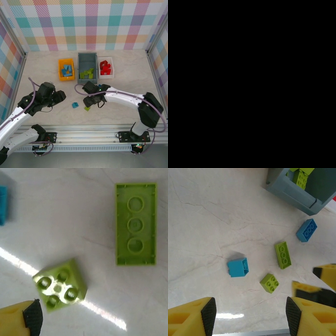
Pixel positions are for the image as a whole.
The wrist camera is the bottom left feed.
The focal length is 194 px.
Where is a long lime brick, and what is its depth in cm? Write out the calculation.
Position in the image: (135, 224)
Edge pixels: (136, 183), (136, 264)
Size in the image = 264 - 183 = 81 px
True size ≈ 6.3 cm
Depth = focal length × true size / size in the image = 194 × 6.3 / 81 = 15.1 cm
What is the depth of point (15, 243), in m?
0.165
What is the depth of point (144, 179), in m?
0.157
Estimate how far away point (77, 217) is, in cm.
16.1
